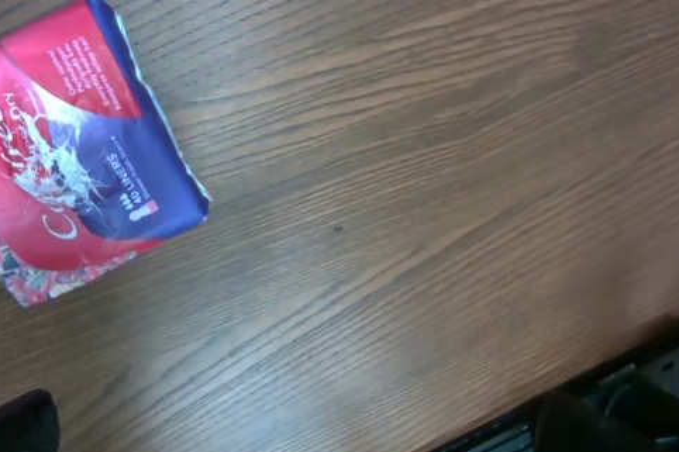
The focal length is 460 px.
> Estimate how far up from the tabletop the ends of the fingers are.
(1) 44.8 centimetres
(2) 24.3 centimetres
2
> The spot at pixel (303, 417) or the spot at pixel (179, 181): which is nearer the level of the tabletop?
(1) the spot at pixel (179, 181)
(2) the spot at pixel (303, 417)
2
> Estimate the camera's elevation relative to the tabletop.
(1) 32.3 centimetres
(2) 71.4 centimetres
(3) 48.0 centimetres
1
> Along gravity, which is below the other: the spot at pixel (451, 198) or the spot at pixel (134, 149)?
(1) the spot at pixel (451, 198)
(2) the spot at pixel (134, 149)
1
